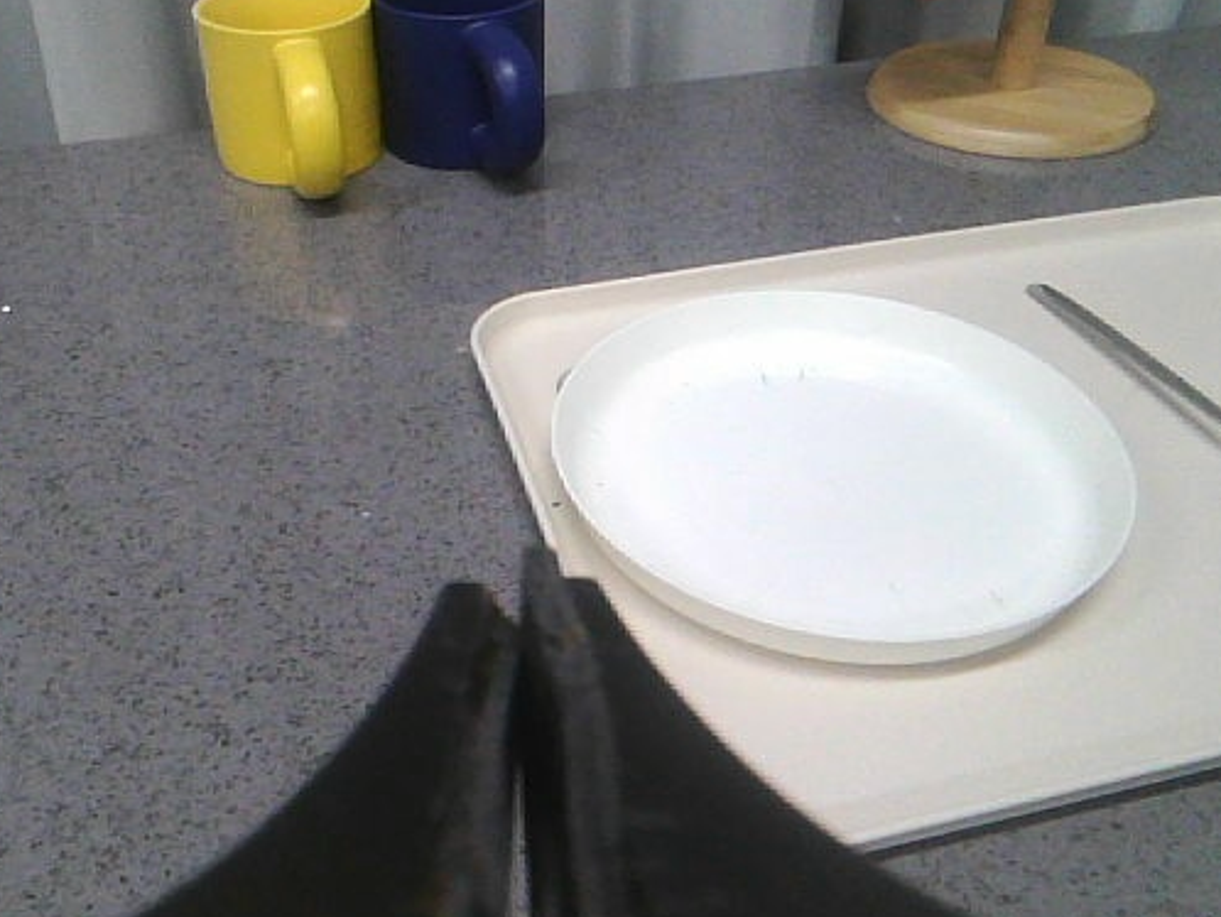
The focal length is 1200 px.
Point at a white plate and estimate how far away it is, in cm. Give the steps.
Location: (837, 476)
Edges: (553, 436), (1131, 518)
Size in the image = √((1131 − 553)² + (518 − 436)²) = 584 px
Physical size ≈ 18.1 cm
Distance = focal length × physical size / size in the image = 1200 × 18.1 / 584 = 37.2 cm
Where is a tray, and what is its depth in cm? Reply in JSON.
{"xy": [1163, 680], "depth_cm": 33.5}
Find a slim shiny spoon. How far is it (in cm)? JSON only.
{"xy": [1048, 295], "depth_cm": 49.8}
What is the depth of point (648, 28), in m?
0.719
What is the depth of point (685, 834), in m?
0.073
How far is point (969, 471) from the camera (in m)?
0.406
